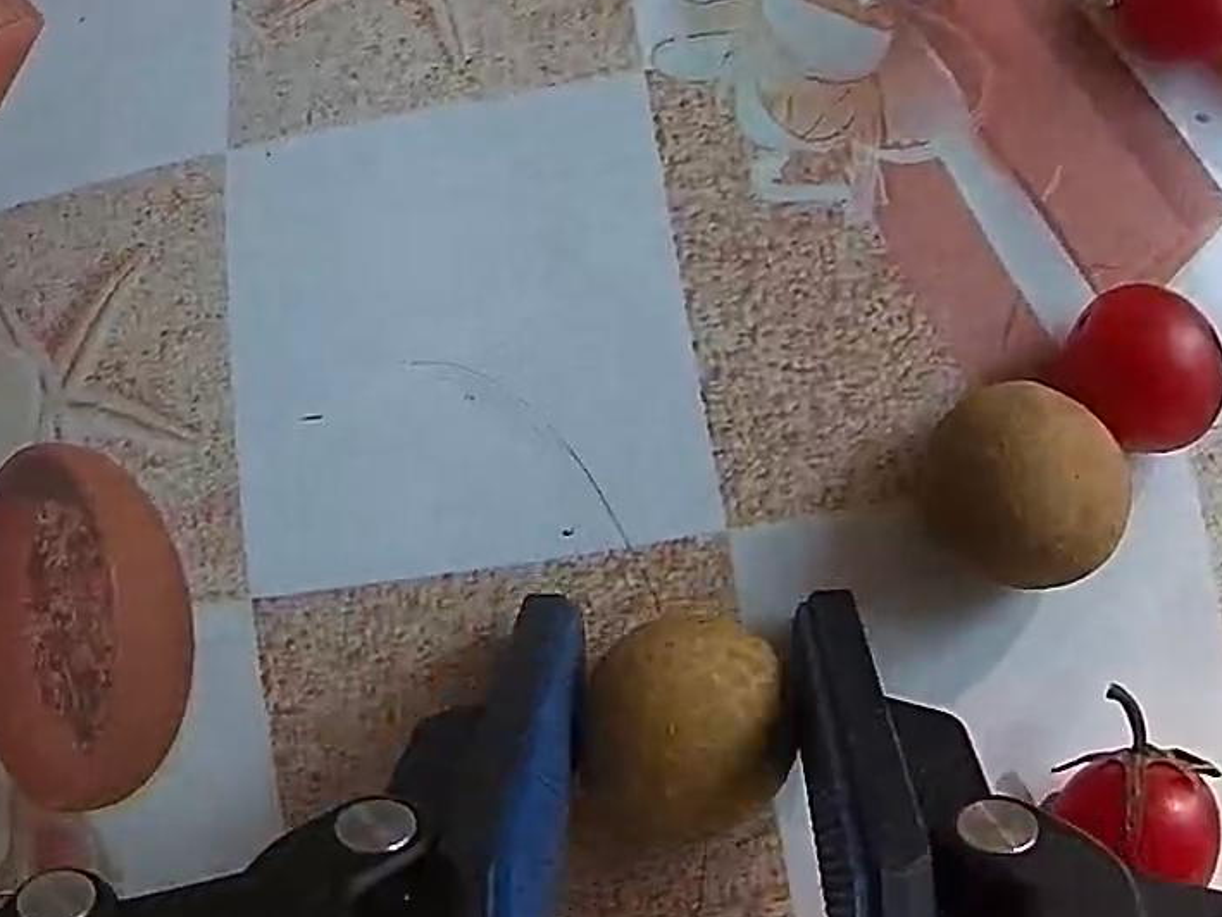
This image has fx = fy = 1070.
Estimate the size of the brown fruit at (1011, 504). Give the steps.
Real size ≈ 2.2 cm
Edges: (966, 557), (1090, 414)
Size in pixels = √((1090 - 966)² + (557 - 414)²) = 189 px
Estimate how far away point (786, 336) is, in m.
0.139
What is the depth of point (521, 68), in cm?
15.0
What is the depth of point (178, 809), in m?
0.123
